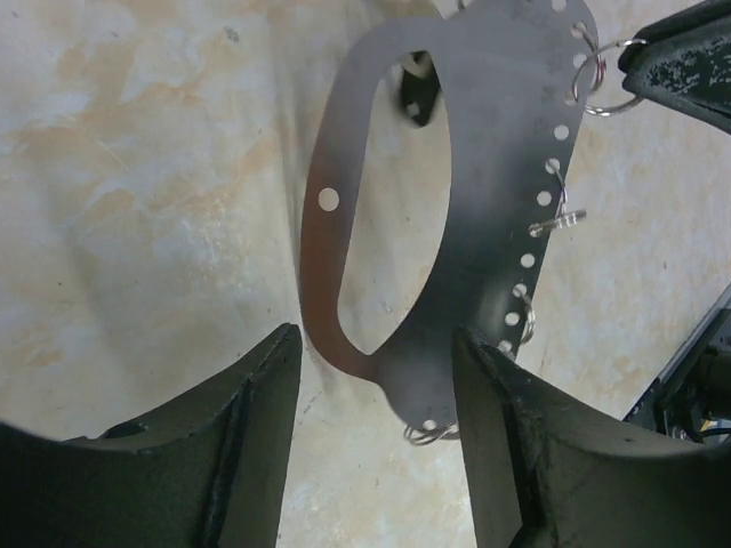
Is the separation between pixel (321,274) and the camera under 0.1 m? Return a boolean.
False
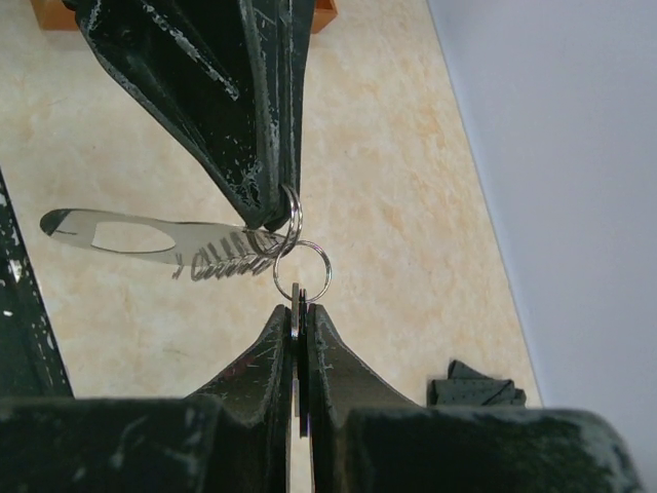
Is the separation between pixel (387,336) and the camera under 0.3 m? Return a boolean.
False
